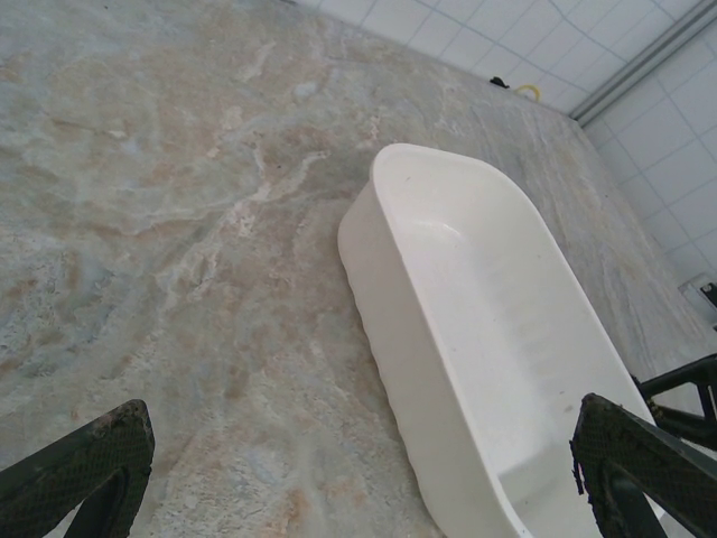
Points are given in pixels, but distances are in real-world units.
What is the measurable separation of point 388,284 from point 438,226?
14.3 centimetres

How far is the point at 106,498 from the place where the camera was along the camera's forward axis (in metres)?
0.08

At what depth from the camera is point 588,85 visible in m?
0.78

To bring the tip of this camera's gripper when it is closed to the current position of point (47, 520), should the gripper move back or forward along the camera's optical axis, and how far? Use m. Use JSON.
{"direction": "back", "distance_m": 0.031}

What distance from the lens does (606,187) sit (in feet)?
2.24

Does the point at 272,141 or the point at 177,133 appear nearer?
the point at 177,133

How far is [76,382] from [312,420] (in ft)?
0.35

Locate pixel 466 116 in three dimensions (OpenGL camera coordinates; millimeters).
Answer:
(131, 185, -524)

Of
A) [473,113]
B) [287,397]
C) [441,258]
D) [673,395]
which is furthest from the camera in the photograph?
[473,113]

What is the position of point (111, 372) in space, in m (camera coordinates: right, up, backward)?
(-0.105, -0.043, -0.186)

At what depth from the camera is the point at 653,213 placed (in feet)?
2.50

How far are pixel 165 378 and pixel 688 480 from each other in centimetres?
19.0

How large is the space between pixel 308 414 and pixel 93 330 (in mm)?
108

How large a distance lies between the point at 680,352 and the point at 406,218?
0.42 meters

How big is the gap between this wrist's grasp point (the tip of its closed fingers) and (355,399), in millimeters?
154

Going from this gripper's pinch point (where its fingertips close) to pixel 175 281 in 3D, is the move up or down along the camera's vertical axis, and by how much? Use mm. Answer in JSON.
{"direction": "up", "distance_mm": 27}

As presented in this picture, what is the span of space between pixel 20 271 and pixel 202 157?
0.12 metres

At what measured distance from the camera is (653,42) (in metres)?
0.73

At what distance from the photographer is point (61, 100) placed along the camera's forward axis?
9.37 inches

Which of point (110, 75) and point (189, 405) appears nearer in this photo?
point (189, 405)

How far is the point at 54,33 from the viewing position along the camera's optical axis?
0.848 feet

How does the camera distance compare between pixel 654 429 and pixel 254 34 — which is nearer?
pixel 654 429

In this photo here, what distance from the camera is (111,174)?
23.3 centimetres

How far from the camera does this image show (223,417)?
7.94 inches

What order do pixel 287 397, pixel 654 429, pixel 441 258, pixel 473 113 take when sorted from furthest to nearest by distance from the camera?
pixel 473 113 → pixel 441 258 → pixel 287 397 → pixel 654 429

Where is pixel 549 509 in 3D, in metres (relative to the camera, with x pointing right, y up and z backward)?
(0.124, -0.153, -0.280)

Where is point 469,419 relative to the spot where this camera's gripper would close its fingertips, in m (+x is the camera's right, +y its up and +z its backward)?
(0.049, -0.033, -0.099)
